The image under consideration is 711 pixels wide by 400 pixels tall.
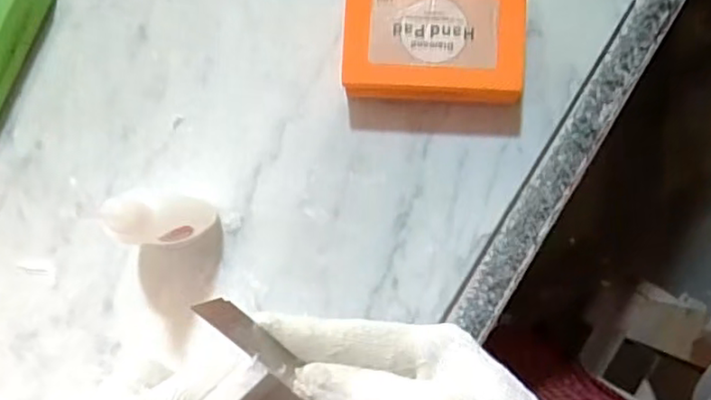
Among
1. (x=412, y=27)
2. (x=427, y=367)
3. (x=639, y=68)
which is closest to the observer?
(x=427, y=367)

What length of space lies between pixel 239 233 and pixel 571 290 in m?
0.892

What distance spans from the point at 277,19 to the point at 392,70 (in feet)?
0.267

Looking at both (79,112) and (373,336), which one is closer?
(373,336)

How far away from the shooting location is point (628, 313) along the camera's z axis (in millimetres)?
874

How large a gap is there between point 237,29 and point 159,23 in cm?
4.4

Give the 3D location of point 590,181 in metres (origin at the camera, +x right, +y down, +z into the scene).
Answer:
(0.415, -0.032, 1.130)

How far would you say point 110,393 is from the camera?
0.284 meters

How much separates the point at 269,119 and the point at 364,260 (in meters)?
0.093

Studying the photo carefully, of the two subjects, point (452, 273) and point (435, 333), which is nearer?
point (435, 333)

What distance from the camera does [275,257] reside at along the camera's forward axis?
35.6cm

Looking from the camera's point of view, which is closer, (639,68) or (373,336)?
(373,336)

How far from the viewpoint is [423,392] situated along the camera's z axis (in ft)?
0.895

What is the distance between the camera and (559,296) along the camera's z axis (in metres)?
1.124

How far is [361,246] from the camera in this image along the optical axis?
0.353 m

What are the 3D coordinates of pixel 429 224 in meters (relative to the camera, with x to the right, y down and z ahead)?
(0.040, 0.013, 0.351)

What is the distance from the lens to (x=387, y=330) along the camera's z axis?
0.292 m

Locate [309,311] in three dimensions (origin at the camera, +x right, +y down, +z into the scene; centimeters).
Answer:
(-2.4, 5.9, 35.1)

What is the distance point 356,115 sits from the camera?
1.178 feet

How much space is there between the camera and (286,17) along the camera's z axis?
0.371 meters

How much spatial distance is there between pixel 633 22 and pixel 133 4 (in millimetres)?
283

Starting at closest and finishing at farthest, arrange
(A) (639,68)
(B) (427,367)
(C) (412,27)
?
(B) (427,367), (C) (412,27), (A) (639,68)

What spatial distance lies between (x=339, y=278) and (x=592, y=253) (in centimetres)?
88.4
